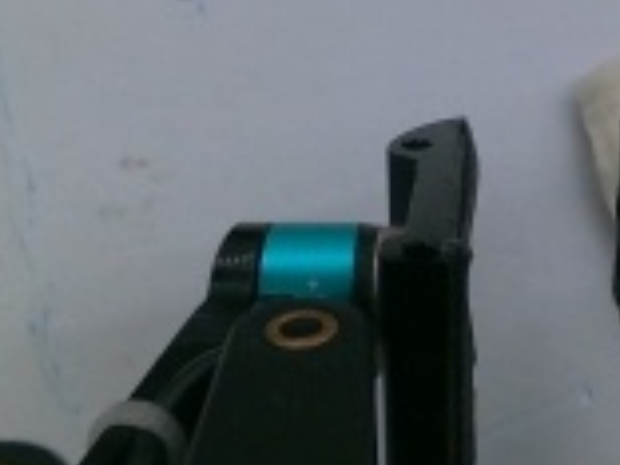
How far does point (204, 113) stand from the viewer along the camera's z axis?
147 mm

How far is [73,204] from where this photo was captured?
14.1 cm

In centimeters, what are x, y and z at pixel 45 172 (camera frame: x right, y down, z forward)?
(-4.1, -1.0, 14.5)

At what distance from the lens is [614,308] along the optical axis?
123 mm

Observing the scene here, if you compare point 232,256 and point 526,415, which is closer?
point 232,256

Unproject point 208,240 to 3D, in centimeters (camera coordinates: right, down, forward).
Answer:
(-1.5, 0.1, 13.6)

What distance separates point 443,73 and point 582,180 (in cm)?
3.1

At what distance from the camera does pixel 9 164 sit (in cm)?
14.6

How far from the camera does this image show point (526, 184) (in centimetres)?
13.4

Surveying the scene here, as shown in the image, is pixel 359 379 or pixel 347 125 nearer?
pixel 359 379

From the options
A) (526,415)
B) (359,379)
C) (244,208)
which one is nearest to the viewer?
(359,379)

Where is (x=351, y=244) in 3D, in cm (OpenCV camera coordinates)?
(0.4, 0.1, 8.2)

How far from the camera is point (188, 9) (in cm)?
15.8

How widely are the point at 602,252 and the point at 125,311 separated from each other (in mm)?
71

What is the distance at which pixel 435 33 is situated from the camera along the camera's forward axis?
0.150 m

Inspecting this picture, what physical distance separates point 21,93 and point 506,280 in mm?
87

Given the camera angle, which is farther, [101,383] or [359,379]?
[101,383]

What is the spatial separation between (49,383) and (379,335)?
0.067 m

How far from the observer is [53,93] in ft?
0.499

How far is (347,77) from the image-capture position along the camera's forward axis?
14.7 centimetres

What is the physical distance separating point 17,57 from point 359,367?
4.41 inches

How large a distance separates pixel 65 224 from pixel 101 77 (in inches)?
1.11

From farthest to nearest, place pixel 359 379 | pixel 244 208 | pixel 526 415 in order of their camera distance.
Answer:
1. pixel 244 208
2. pixel 526 415
3. pixel 359 379
